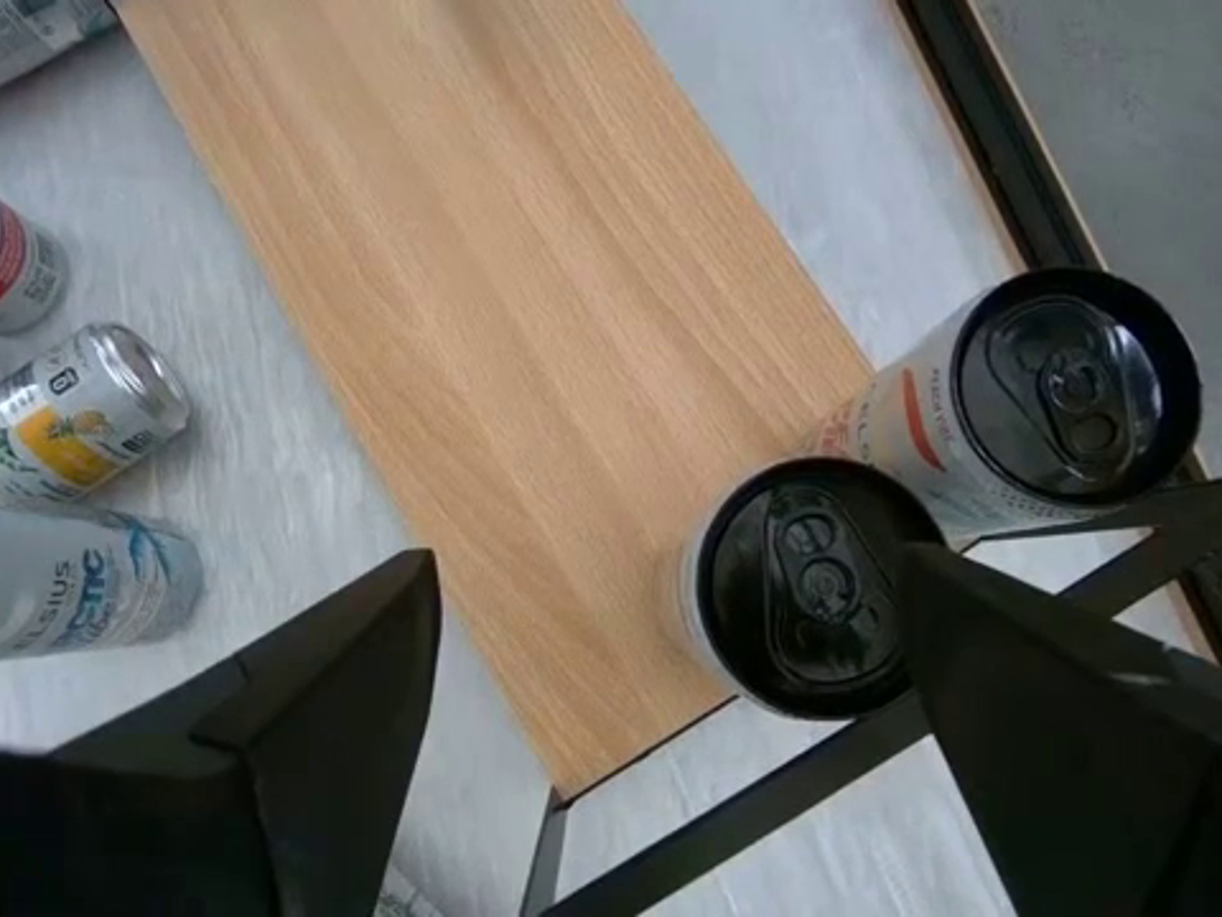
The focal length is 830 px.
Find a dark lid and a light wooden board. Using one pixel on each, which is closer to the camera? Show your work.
Dark lid: at (815, 523), depth: about 17.3 cm
Light wooden board: at (584, 347), depth: about 34.2 cm
Depths: 17.3 < 34.2
Closer to the camera: dark lid
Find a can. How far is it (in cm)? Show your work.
Location: (1027, 419)
Edge pixels: (945, 321), (1092, 516)
Size in pixels = sqrt((1092 - 945)^2 + (516 - 321)^2) = 244 px
Physical size: about 5.2 cm
Distance from the camera = focal length * physical size / size in pixels = 830 * 5.2 / 244 = 17.7 cm
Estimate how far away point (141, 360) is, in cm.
35.1
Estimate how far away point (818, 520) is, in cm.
17.3
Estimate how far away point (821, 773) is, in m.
0.179
